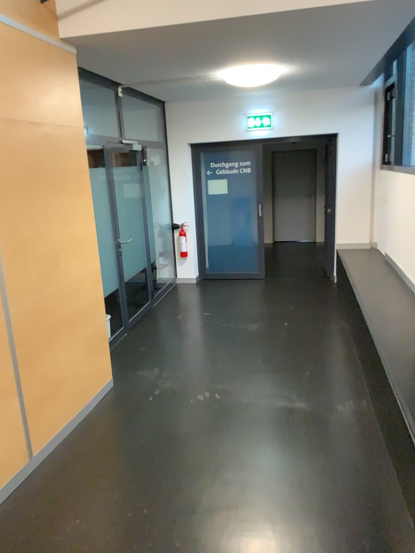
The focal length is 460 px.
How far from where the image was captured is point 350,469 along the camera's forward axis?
2547 millimetres

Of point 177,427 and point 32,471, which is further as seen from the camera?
point 177,427

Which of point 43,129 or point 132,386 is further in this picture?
point 132,386

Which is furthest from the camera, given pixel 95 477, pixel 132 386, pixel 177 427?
pixel 132 386

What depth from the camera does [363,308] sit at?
12.7 feet

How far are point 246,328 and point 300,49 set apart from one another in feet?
8.89

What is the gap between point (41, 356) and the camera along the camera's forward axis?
9.00ft

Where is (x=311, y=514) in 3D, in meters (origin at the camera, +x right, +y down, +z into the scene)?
(0.50, 1.17, 2.18)

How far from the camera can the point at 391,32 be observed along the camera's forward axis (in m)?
3.24

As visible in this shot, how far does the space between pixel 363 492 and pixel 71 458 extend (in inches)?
65.5

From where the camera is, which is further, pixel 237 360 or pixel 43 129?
pixel 237 360

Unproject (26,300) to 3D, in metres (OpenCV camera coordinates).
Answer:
(-1.03, 0.17, 2.60)

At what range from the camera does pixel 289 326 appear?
4.87 metres

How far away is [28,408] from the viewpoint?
260 cm

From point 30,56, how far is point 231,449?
2.60m

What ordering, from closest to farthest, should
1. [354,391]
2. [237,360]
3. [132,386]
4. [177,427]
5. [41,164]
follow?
[41,164]
[177,427]
[354,391]
[132,386]
[237,360]

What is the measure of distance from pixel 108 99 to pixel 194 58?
4.41ft

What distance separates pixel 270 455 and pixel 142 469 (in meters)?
0.75

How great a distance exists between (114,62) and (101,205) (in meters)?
1.35

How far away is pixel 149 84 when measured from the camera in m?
4.77

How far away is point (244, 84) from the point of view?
4734 mm

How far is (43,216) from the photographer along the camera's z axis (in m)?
2.77

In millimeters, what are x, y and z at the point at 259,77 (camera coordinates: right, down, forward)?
(517, -1888, 4469)
